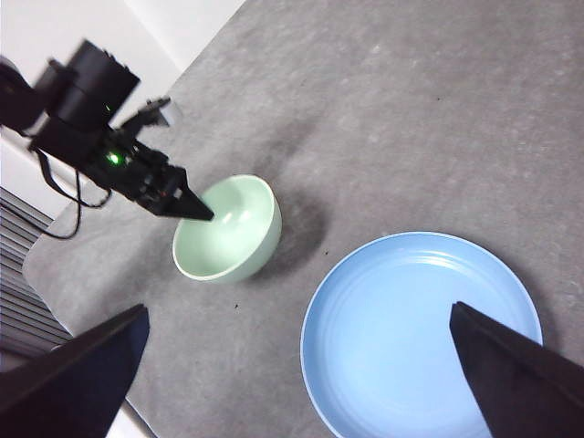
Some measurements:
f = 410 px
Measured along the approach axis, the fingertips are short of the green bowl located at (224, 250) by 35.9 centimetres.
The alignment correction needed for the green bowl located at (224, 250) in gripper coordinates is 9.4 centimetres left and 15.1 centimetres down.
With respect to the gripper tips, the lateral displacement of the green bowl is 9.4 centimetres left.
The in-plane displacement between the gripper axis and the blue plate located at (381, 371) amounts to 7.2 centimetres right and 18.6 centimetres down.
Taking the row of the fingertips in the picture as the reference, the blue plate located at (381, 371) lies below it.
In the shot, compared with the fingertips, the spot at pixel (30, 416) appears lower.
